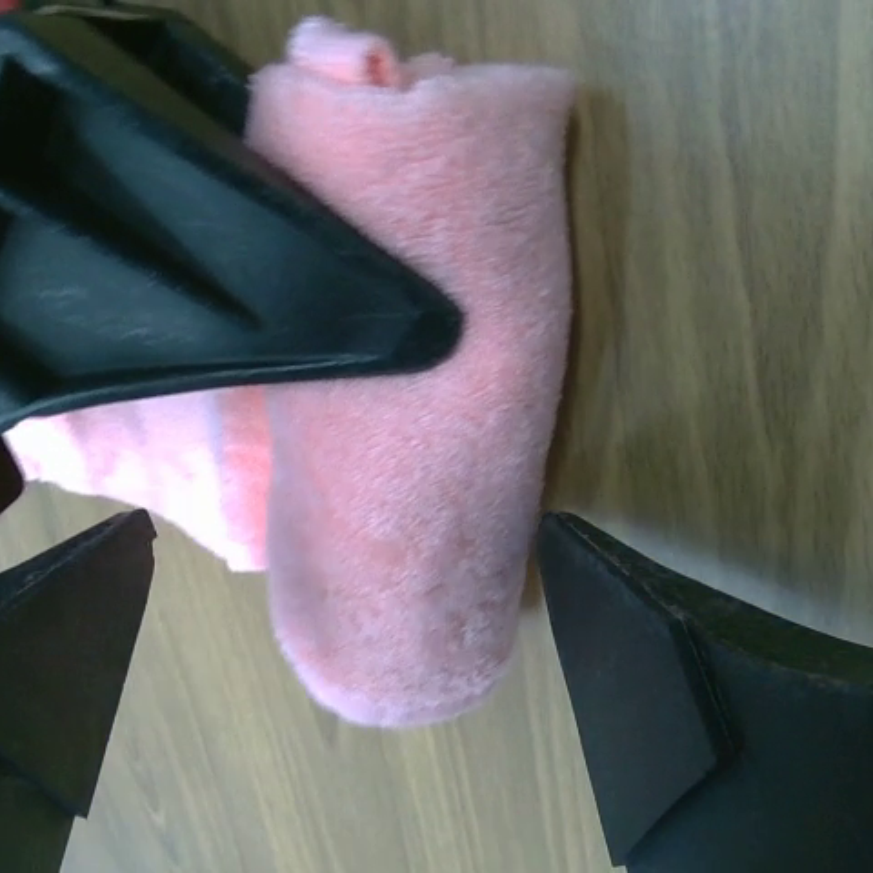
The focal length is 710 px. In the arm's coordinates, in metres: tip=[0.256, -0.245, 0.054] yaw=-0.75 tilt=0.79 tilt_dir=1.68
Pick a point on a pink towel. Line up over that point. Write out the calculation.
Pink towel: pixel (390, 499)
Spot straight below the gripper: (344, 524)
Gap right in the image ~ 0.013 m
Gap up in the image ~ 0.011 m
Image right, in the arm's axes = (cos(yaw), sin(yaw)) = (cos(-0.75), sin(-0.75)) = (0.732, -0.682)
Image up, in the arm's axes = (-sin(yaw), cos(yaw)) = (0.682, 0.732)
Move = gap right * image right + gap up * image up = 0.013 * (0.732, -0.682) + 0.011 * (0.682, 0.732) = (0.017, -0.001) m
New position = tip + move = (0.256, -0.245) + (0.017, -0.001) = (0.273, -0.246) m
Distance to move = sqrt(0.017**2 + (-0.001)**2) = 0.017 m
Lined up already (within 0.02 m)? 0.017 < 0.02, so yes
